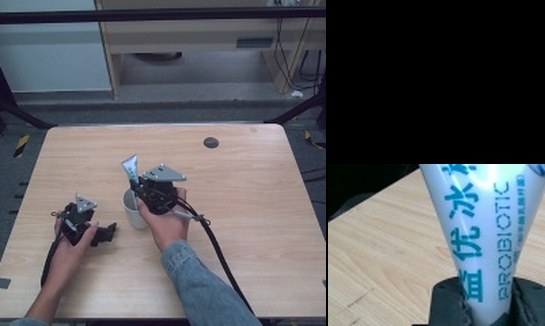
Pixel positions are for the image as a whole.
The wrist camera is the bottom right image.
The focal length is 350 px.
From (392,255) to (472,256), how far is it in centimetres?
28.6

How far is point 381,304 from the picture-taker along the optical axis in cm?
30.5

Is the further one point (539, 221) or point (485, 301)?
point (539, 221)

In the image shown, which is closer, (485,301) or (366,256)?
(485,301)

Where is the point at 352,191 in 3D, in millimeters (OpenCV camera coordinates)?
(-400, -252, 1739)

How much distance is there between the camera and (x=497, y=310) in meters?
0.086

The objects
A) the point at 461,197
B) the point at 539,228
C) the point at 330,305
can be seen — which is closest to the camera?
the point at 461,197

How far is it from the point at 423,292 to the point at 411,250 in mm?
68

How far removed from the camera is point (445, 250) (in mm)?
356

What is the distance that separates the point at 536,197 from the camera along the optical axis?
0.266 feet

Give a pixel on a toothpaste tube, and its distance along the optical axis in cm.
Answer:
(486, 190), 7.9 cm

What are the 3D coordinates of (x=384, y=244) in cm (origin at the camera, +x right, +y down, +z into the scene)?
(-5.6, 0.0, 38.7)

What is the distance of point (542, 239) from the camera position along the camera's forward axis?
34.5cm

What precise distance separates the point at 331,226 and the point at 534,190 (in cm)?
39.1

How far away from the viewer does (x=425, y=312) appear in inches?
11.32

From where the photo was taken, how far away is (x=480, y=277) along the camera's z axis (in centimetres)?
8.4

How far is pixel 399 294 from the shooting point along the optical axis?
312 mm

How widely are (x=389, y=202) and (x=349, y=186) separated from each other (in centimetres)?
131.1
